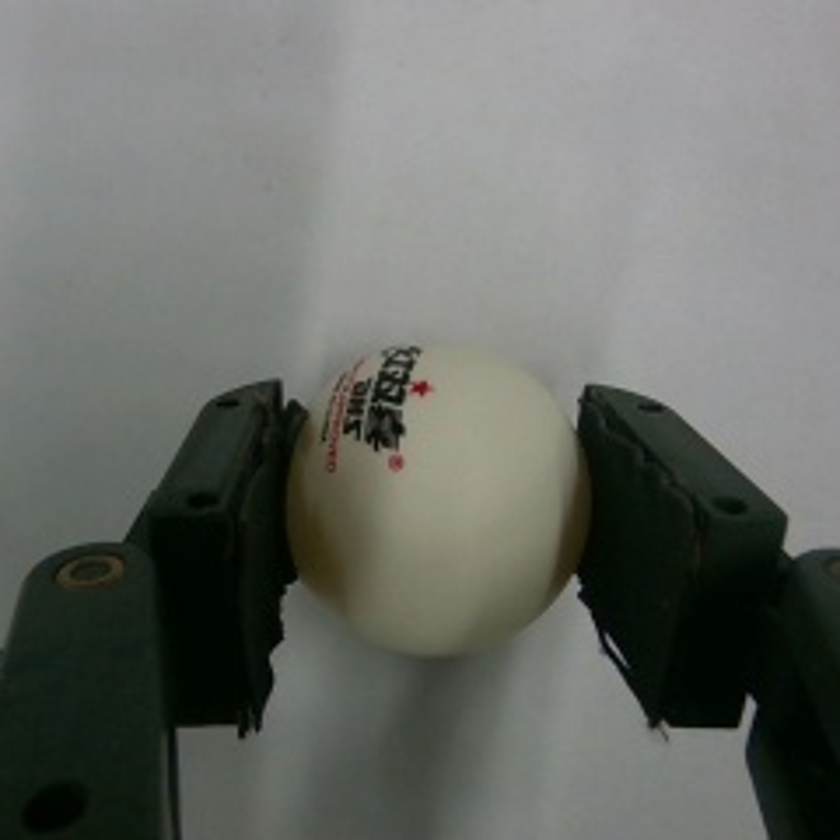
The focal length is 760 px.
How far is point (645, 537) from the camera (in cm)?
7.6
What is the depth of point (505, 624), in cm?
7.8
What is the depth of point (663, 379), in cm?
11.7
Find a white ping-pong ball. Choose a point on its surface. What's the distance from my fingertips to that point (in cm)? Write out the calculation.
Where the fingertips would meet: at (425, 471), depth: about 11.4 cm
White ping-pong ball: at (442, 502), depth: about 7.1 cm
Forward = object depth - fingertip depth = 7.1 - 11.4 = -4.3 cm
Right of the fingertips: about -0.2 cm
Down from the fingertips: about 0.0 cm
Total distance = sqrt(forward^2 + right^2 + down^2) = sqrt((-4.3)^2 + (-0.2)^2 + 0.0^2) = 4.3 cm
